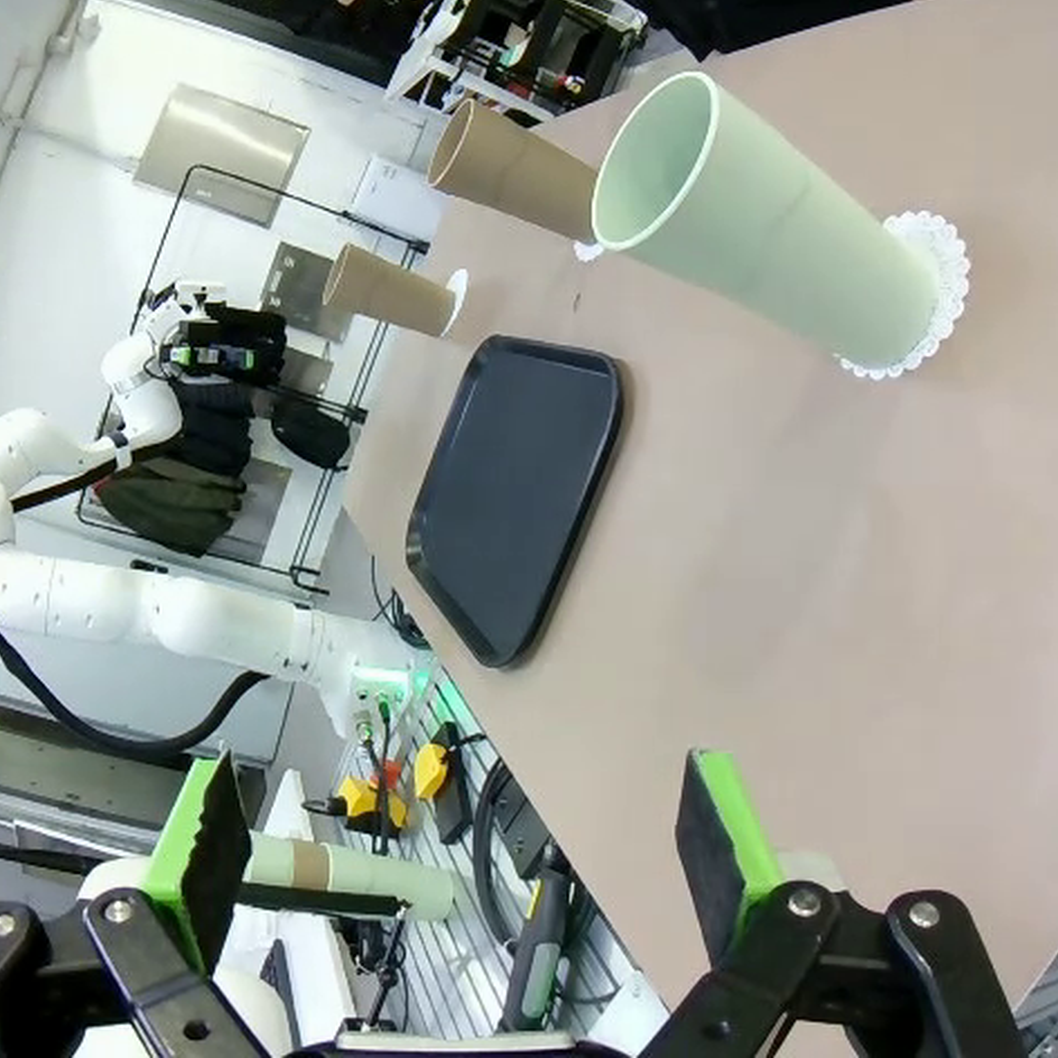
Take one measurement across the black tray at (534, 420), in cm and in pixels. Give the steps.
Actual size ≈ 26.3 cm
Edge pixels: (455, 629), (563, 348)
Size in the image = √((563 - 455)² + (629 - 348)²) = 301 px
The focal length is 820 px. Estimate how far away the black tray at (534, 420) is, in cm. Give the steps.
Depth = focal length × actual size / size in the image = 820 × 26.3 / 301 = 71.6 cm
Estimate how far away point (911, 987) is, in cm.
7.9
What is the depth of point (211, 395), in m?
3.983
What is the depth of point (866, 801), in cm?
30.8
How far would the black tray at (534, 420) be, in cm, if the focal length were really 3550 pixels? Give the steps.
Depth = focal length × actual size / size in the image = 3550 × 26.3 / 301 = 310.2 cm
